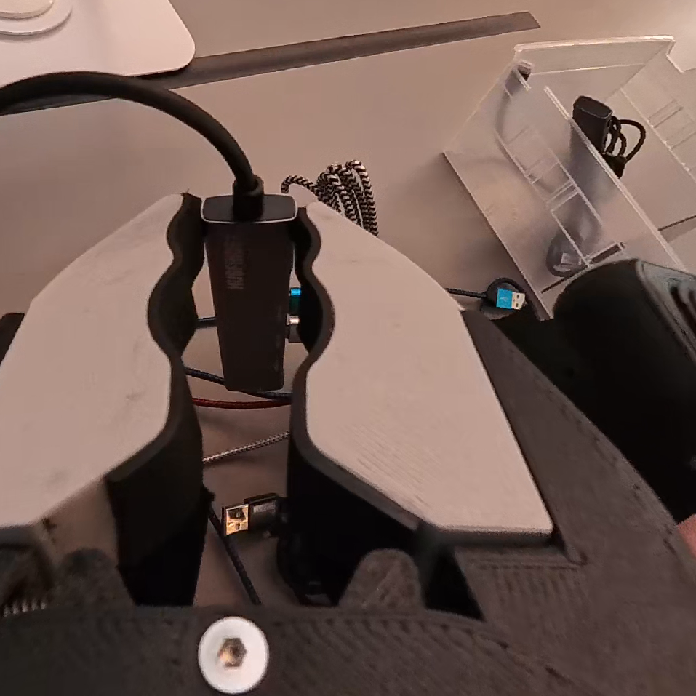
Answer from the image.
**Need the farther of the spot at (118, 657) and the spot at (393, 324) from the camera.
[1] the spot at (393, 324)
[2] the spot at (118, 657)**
[1] the spot at (393, 324)

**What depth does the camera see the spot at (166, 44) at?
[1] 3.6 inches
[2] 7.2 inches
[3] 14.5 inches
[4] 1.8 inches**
[3] 14.5 inches

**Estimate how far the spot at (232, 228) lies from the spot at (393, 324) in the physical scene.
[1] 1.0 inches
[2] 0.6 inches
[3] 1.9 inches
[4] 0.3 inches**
[3] 1.9 inches

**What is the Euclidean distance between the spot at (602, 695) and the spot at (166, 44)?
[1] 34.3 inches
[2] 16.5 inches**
[2] 16.5 inches

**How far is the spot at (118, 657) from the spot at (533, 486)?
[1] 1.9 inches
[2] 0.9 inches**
[1] 1.9 inches

